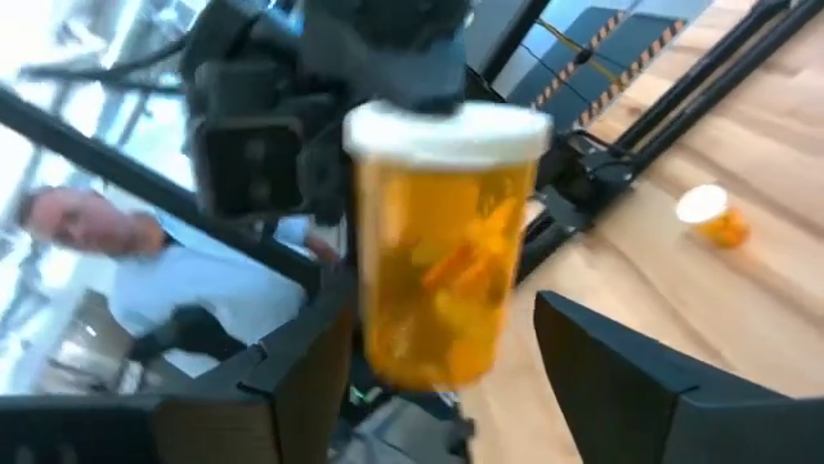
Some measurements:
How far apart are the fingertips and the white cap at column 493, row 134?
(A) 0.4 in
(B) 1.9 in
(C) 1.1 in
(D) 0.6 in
B
